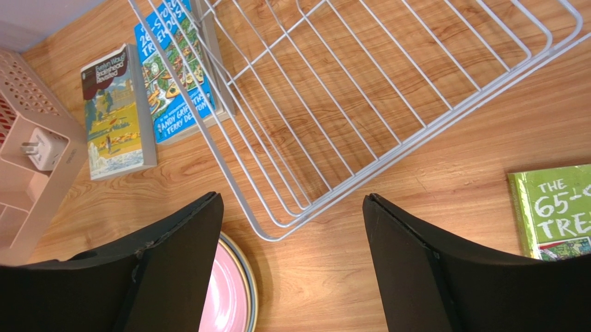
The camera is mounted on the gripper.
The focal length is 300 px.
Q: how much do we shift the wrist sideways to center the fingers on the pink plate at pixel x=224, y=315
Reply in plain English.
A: With respect to the gripper tips, the lateral displacement of the pink plate is 86mm left.
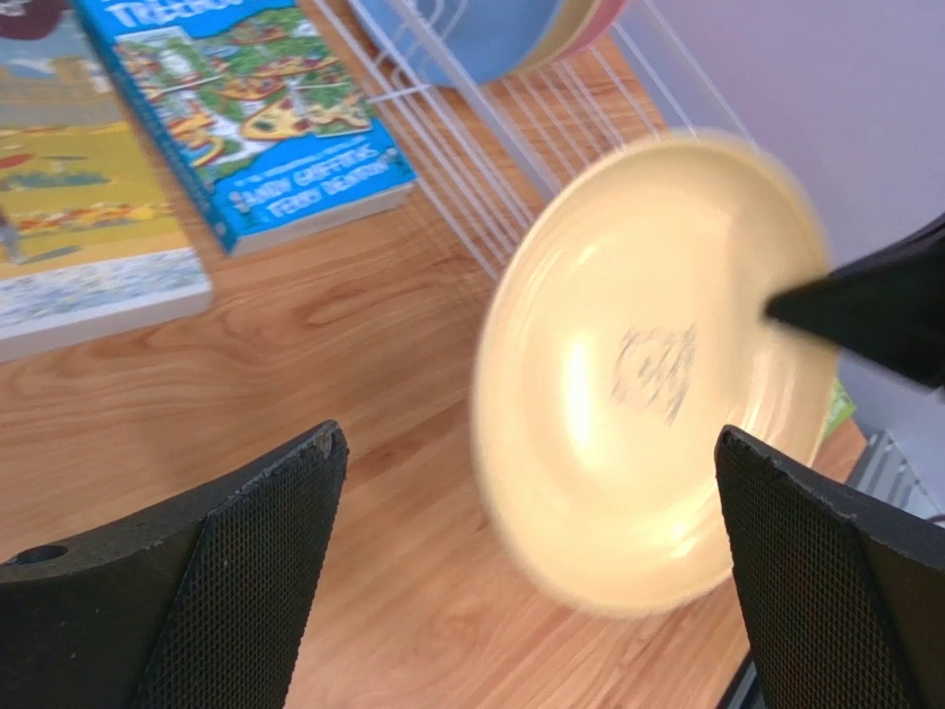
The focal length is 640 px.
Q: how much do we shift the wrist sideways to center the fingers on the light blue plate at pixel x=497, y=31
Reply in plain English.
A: With respect to the gripper tips, the lateral displacement of the light blue plate at pixel x=497, y=31 is 27mm left.
